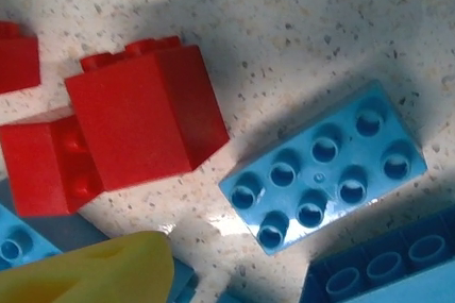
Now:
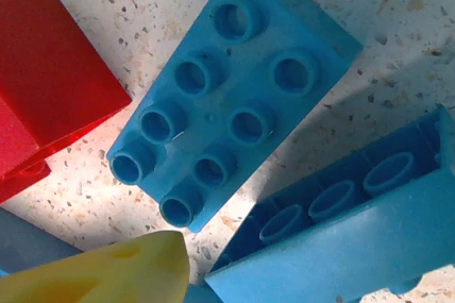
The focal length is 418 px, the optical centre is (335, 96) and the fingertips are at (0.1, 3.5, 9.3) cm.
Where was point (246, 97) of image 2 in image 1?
[356, 172]
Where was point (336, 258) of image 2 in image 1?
out of view
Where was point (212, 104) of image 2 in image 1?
[327, 170]
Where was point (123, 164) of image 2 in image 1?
[238, 194]
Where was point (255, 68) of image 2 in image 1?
[368, 155]
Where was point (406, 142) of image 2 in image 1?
[434, 228]
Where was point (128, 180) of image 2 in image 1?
[238, 207]
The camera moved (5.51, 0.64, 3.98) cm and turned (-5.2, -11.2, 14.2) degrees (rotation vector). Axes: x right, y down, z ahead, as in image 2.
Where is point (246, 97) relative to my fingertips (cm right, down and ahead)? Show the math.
Match in image 1: (356, 172)
Lens distortion: small
Without the rotation = (356, 172) rotated by (5.2, 11.2, -14.2) degrees = (452, 118)
Parallax in x = 452 − 246 = 206 px
Pixels from centre = 452 − 335 = 117 px
Depth = (focal length × move right − pixels from centre × move ahead) ÷ parallax = (418 × 5.51 − 117 × 3.98) ÷ 206 = (2303.18 − 465.66) ÷ 206 = 1837.52 ÷ 206 = 8.9 cm
Right of the camera = (x − centre x) × depth ÷ focal length = (246 − 335) × 8.9 ÷ 418 = -1.9 cm
Down from the camera = (y − centre y) × depth ÷ focal length = (97 − 96) × 8.9 ÷ 418 = 0.0 cm
From the fingertips = (right, down, depth) − fingertips = (-1.9, 0.0, 8.9) − (0.1, 3.5, 9.3) = (-2.0, -3.5, -0.4) cm
If I closed now, would that point be between the fingertips? no
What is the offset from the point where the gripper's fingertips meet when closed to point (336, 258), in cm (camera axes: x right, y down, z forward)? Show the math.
Match in image 1: out of view, so can't triangulate
Depth ≈ 8.8 cm
Right of the camera = (x − centre x) × depth ÷ focal length = (336 − 335) × 8.8 ÷ 418 = 0.0 cm
Down from the camera = (y − centre y) × depth ÷ focal length = (258 − 96) × 8.8 ÷ 418 = 3.4 cm
From the fingertips = (right, down, depth) − fingertips = (0.0, 3.4, 8.8) − (0.1, 3.5, 9.3) = (-0.1, -0.1, -0.5) cm
If I closed now, would that point be between the fingertips? yes
